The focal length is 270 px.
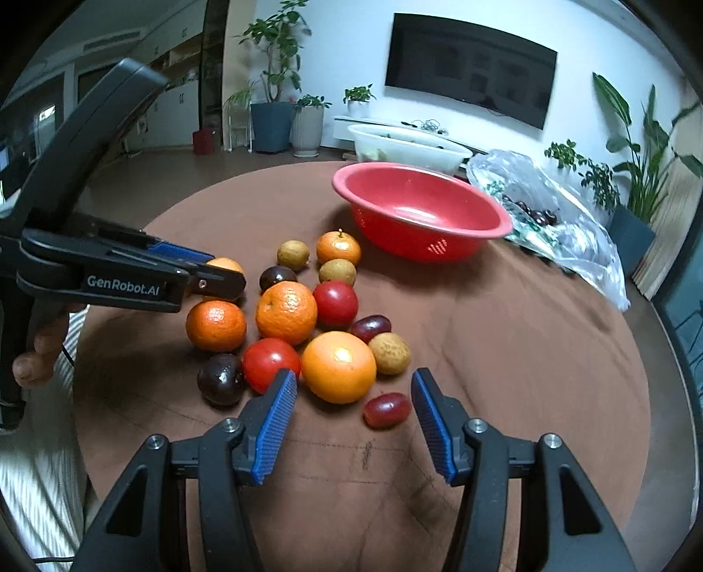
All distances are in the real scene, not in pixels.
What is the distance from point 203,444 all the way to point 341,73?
267.2 centimetres

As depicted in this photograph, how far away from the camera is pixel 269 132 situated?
2082mm

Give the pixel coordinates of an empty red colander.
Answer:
(422,220)

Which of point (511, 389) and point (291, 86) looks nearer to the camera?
point (511, 389)

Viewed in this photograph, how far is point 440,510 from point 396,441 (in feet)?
0.143

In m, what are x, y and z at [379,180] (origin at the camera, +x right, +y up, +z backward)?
(0.034, 0.160, -0.318)

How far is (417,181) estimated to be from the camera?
0.318m

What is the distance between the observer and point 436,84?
153.7cm

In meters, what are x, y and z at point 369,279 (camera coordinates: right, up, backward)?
(0.013, 0.021, -0.213)

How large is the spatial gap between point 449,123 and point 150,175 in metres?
2.870

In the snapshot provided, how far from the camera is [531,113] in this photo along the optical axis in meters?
1.306

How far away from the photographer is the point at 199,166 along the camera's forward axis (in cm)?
204.9

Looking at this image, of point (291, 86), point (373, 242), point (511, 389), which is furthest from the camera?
point (291, 86)

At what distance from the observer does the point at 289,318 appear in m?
0.148

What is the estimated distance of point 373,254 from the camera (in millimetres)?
241

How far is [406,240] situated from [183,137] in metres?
3.868

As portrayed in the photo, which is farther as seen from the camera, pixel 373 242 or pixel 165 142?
pixel 165 142

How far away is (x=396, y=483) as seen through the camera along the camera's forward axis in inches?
4.17
